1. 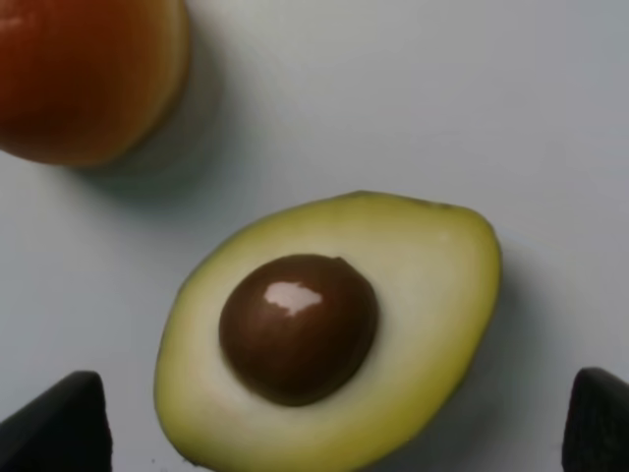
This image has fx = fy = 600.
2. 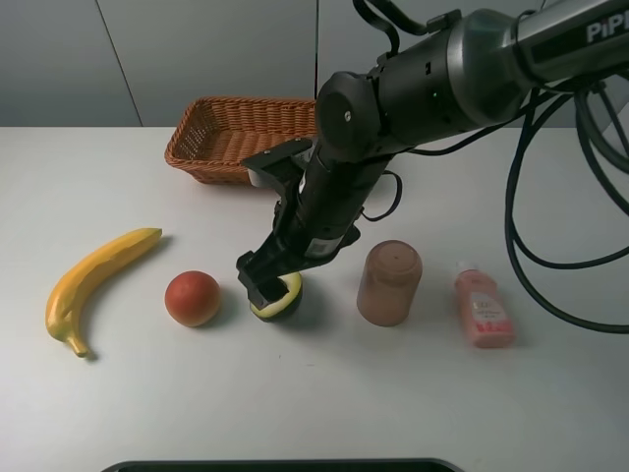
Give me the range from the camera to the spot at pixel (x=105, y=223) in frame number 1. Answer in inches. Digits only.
7.8
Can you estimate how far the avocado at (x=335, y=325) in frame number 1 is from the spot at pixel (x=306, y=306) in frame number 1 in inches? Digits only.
0.3
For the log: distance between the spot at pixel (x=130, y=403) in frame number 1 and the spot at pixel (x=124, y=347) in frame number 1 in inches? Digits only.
0.8
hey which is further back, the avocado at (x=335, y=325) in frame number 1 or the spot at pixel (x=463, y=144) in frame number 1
spot at pixel (x=463, y=144) in frame number 1
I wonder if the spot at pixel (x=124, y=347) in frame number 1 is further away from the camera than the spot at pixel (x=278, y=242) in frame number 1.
yep
